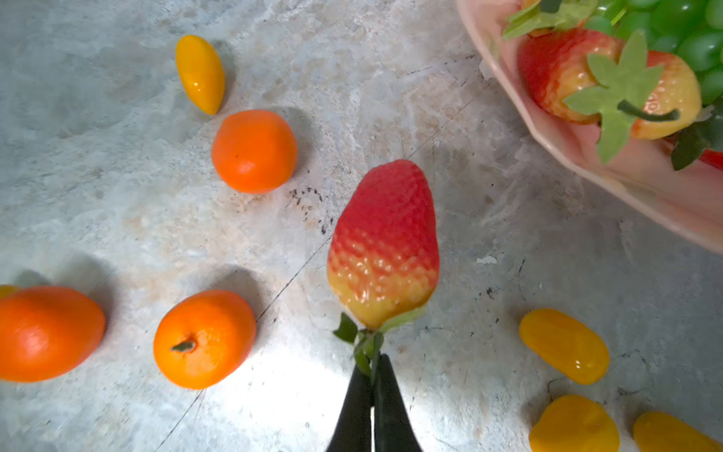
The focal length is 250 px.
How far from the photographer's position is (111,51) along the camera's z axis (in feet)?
0.535

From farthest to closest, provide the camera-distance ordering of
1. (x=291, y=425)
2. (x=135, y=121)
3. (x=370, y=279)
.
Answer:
(x=135, y=121)
(x=291, y=425)
(x=370, y=279)

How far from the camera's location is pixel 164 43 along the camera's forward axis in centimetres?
16.3

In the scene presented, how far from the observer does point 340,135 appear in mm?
155

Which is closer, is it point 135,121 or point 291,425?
point 291,425

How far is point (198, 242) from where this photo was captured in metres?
0.148

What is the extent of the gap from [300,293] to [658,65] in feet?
0.608

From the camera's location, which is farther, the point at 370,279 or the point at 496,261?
the point at 496,261

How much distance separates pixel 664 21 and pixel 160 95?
0.276 meters

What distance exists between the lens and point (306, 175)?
0.152 m

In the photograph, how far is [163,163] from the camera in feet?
0.504

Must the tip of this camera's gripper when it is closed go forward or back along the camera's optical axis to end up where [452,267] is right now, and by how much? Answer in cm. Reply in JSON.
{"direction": "forward", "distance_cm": 5.0}

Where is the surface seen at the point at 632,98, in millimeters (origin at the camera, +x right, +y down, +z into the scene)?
(103, -46, 99)

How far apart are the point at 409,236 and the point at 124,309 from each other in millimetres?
167

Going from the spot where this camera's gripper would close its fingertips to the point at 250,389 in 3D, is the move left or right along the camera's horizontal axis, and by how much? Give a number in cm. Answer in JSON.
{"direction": "left", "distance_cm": 6.4}

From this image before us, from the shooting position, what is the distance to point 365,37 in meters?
0.163

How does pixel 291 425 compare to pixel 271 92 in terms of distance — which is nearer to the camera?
pixel 291 425

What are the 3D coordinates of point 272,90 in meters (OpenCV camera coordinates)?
(-0.060, -0.078, 0.159)

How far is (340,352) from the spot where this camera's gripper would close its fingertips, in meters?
0.049

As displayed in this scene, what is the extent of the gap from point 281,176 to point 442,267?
10.0cm

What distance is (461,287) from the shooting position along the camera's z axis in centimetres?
14.3

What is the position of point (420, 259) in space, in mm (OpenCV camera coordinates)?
(18, 11, 86)

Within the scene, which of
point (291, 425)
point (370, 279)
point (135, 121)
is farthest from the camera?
point (135, 121)

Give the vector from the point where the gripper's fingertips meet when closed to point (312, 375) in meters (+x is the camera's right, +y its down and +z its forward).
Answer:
(-0.031, 0.027, 0.043)

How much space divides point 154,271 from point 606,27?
0.925 feet

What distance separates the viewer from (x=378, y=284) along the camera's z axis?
8.3cm

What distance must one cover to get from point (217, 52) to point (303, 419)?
21.1 centimetres
